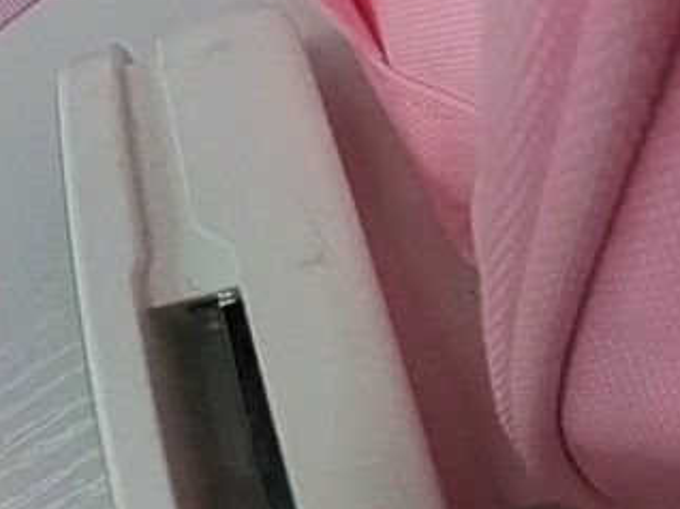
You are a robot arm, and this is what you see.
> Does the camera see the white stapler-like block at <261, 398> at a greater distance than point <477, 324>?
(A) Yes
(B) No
(B)
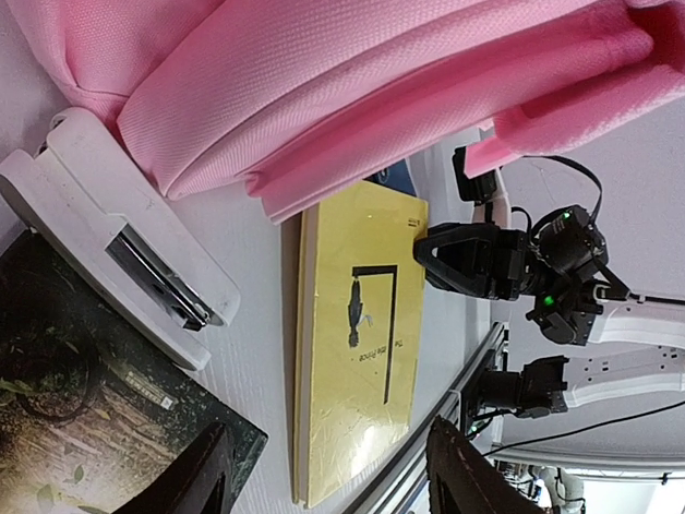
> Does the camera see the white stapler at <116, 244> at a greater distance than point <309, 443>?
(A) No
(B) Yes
(A)
